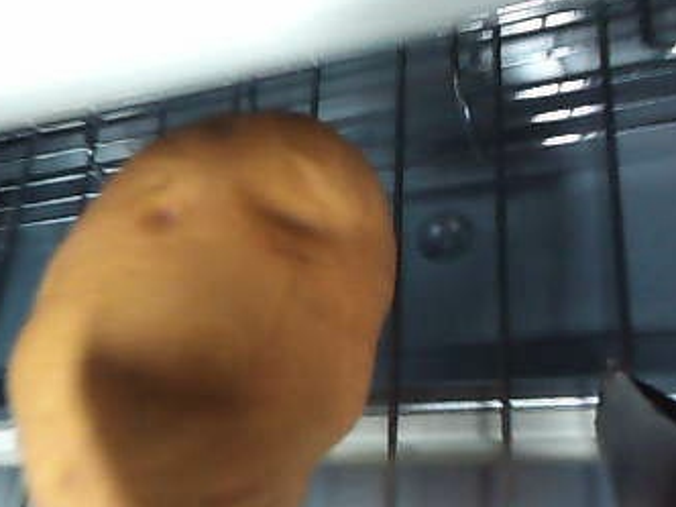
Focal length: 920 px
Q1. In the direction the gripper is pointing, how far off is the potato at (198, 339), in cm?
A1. 1.6 cm

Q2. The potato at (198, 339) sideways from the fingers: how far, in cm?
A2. left: 1.3 cm

